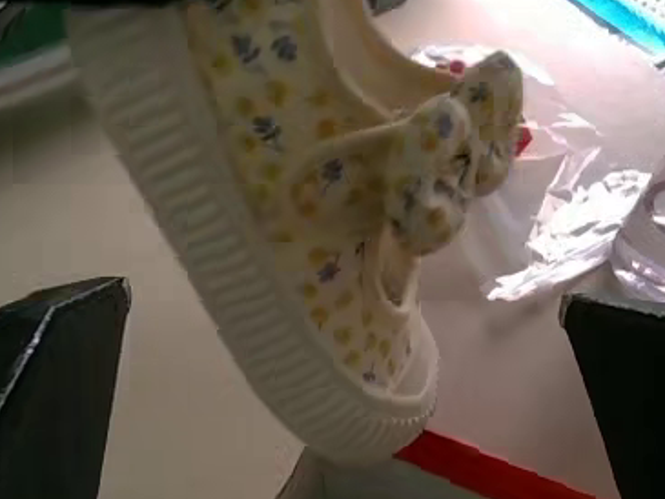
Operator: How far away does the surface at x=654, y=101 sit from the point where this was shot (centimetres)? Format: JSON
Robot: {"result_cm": 53.1}
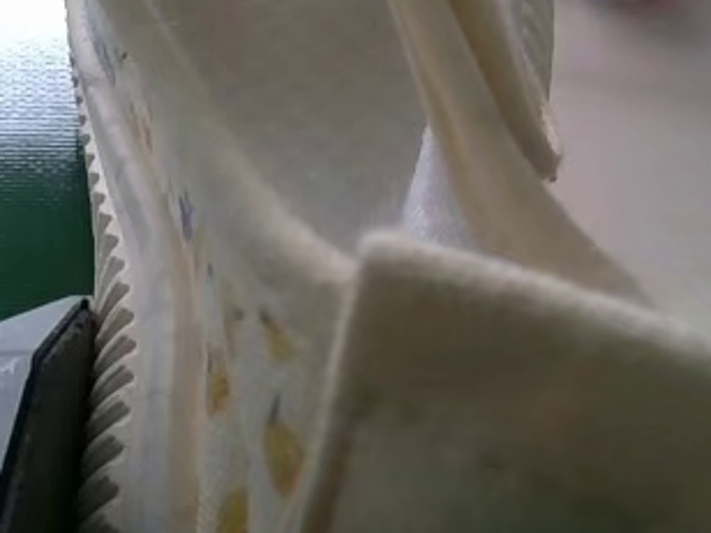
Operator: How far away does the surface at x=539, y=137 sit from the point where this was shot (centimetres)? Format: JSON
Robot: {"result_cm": 6.8}
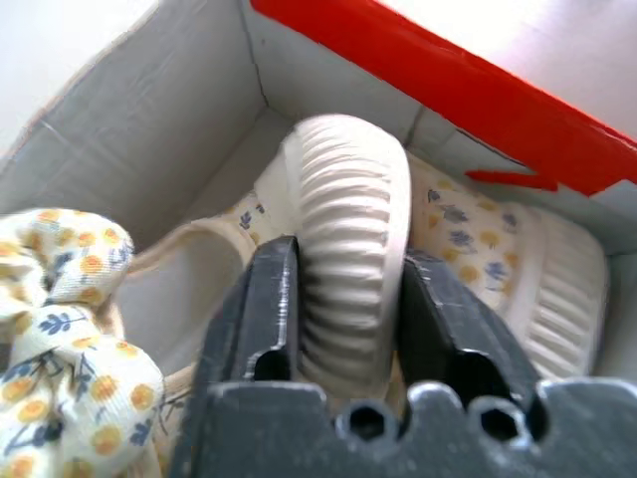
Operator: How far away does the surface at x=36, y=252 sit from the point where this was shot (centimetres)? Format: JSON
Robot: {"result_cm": 9.8}
